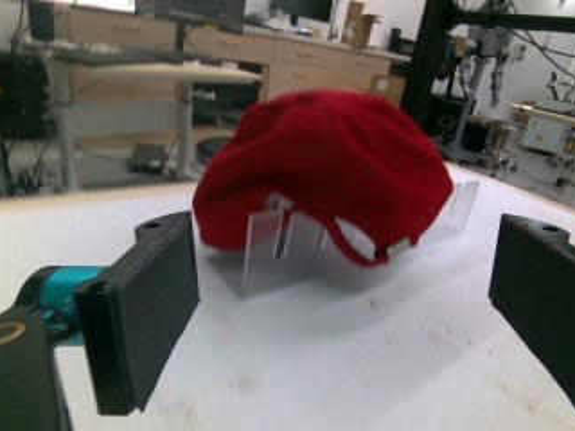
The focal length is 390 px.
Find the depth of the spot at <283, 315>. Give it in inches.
11.0

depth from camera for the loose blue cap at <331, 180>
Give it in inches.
Not in this picture.

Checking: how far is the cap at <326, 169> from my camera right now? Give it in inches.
10.2

